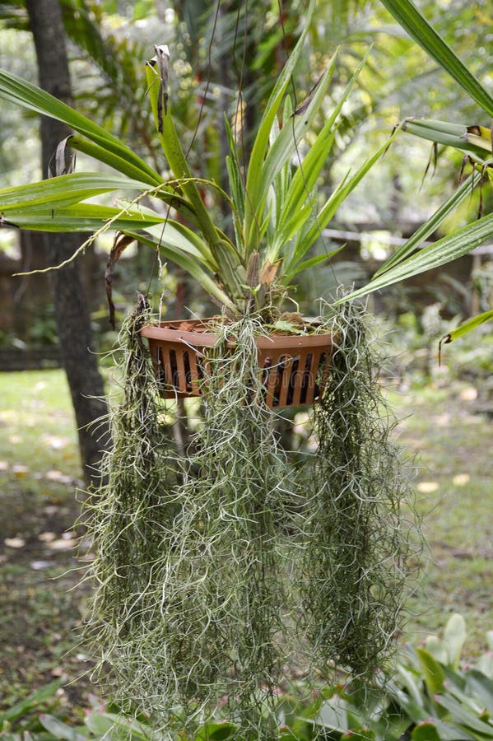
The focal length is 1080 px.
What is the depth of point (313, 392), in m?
1.48
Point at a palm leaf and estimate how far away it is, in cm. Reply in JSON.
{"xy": [429, 226], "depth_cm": 152.3}
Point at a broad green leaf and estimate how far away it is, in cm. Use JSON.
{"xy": [190, 185], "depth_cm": 147.0}
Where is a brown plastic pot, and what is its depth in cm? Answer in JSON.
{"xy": [274, 361], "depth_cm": 142.4}
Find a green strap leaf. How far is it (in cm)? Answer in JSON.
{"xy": [185, 265], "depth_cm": 153.2}
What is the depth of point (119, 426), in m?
1.53
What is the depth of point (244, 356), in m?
1.40
